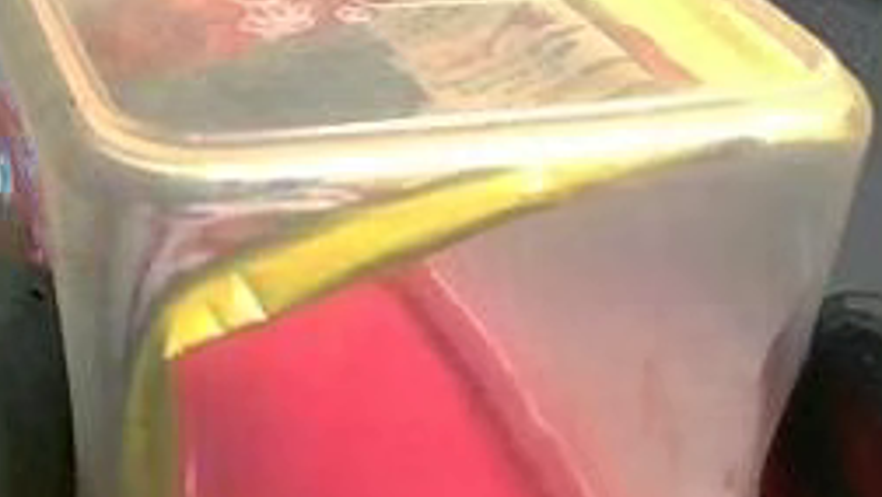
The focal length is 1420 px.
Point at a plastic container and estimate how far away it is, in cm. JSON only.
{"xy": [425, 180], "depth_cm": 8.0}
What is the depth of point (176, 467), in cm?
8.3
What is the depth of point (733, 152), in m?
0.083
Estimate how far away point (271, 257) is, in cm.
7.9
